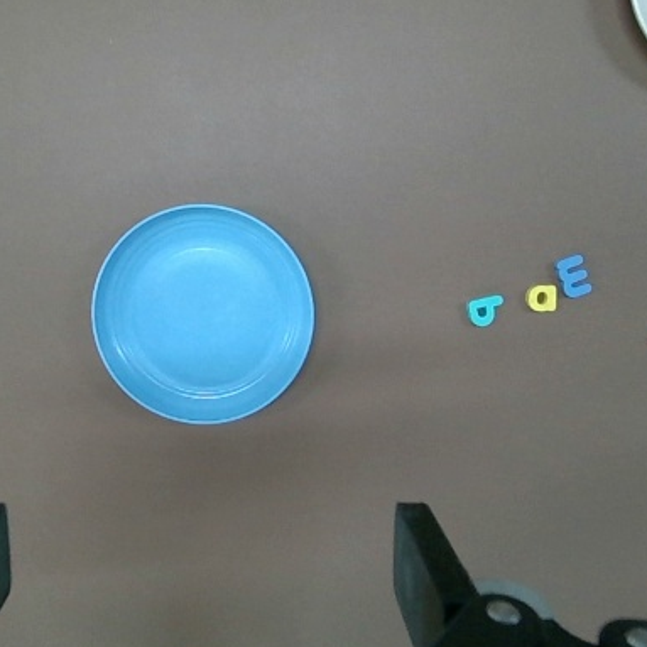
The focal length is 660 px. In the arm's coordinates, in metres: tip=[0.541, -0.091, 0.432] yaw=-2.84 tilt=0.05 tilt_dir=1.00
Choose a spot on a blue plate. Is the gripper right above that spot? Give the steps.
Blue plate: at (203, 315)
Spot straight below the gripper: (252, 282)
Gap right in the image ≈ -0.045 m
Gap up in the image ≈ -0.030 m
Image right, in the arm's axes = (cos(yaw), sin(yaw)) = (cos(-2.84), sin(-2.84)) = (-0.955, -0.297)
Image up, in the arm's axes = (-sin(yaw), cos(yaw)) = (0.297, -0.955)
Move = gap right * image right + gap up * image up = -0.045 * (-0.955, -0.297) + (-0.030) * (0.297, -0.955) = (0.034, 0.042) m
Target = tip + move = (0.541, -0.091) + (0.034, 0.042) = (0.575, -0.049) m
Distance to move = sqrt(0.034^2 + 0.042^2) = 0.054 m
Lined up (within 0.02 m)? 0.054 >= 0.02, so no
